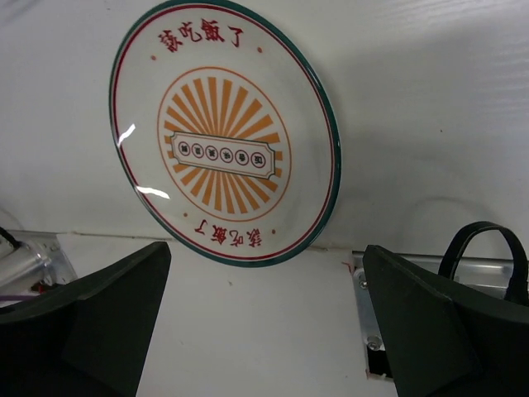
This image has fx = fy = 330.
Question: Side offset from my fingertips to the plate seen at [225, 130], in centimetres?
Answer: Close to 3.0 cm to the left.

